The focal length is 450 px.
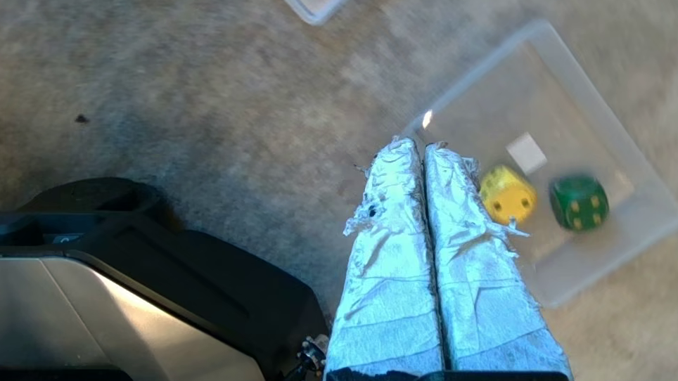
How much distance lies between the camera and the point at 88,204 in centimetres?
49.0

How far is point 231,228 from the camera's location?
58.1 centimetres

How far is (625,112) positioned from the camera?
0.477 meters

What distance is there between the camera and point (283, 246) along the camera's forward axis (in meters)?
0.583

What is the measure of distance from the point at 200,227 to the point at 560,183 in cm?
43.6

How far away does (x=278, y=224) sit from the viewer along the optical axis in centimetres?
57.3

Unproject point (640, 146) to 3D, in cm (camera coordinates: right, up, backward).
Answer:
(34.3, 5.0, -48.8)

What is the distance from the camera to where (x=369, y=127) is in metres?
0.515

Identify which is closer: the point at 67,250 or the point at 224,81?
the point at 67,250

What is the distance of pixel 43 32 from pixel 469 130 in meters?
0.476

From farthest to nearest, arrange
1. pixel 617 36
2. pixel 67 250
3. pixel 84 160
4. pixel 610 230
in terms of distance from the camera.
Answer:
1. pixel 84 160
2. pixel 610 230
3. pixel 617 36
4. pixel 67 250

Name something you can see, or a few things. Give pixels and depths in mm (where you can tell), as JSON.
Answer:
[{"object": "clear box", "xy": [528, 84]}, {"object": "yellow die", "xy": [508, 193], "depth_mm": 469}]

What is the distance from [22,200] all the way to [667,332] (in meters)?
0.852

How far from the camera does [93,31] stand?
513mm

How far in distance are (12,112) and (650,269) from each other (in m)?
0.794

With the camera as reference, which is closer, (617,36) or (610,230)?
(617,36)

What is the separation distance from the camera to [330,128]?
0.521m

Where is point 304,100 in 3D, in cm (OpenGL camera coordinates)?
(-3.7, 10.0, -51.3)
